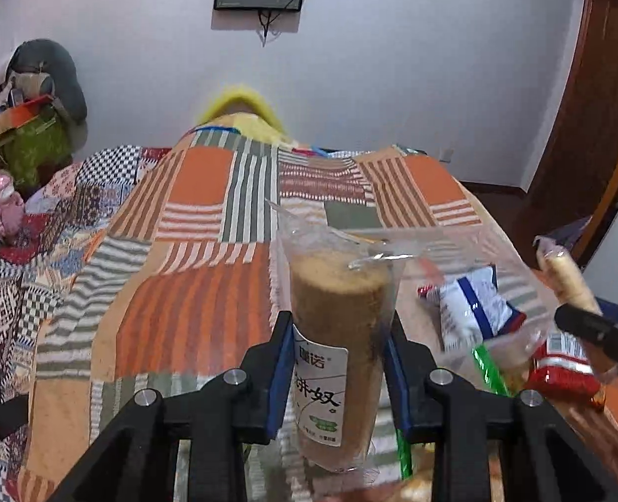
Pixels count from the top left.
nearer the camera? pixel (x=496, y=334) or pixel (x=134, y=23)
pixel (x=496, y=334)
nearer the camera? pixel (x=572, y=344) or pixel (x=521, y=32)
pixel (x=572, y=344)
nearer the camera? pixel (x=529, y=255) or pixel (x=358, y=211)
pixel (x=358, y=211)
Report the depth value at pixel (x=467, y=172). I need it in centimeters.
184.6
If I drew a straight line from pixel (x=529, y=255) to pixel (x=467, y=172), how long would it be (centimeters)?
73.8
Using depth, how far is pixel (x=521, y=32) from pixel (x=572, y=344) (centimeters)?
200.5
